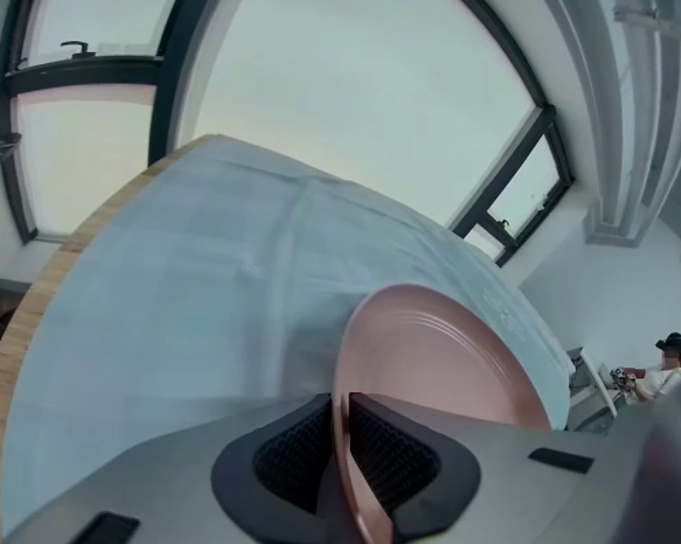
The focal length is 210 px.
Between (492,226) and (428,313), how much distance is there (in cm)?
156.9

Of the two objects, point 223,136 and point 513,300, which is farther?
point 513,300

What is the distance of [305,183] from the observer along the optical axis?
0.39 meters

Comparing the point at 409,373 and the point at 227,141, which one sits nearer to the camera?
the point at 409,373

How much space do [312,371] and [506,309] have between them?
21.56 inches

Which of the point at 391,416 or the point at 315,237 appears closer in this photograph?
the point at 391,416

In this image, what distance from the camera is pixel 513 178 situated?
1094mm

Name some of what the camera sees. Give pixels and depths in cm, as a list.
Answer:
- plate [443,358]: 16.7 cm

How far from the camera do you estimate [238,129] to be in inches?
27.36

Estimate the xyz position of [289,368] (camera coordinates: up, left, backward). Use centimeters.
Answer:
(-5.7, 3.1, -11.2)

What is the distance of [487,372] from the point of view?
0.18 m

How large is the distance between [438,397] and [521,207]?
185.2 centimetres

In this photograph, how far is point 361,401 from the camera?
3.47 inches

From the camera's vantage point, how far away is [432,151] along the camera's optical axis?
3.085 ft

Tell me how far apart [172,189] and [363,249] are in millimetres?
244

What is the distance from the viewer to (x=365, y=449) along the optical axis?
0.08 meters

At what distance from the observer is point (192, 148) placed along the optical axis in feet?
0.99

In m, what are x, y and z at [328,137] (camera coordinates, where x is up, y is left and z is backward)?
(0.577, 0.049, -0.807)
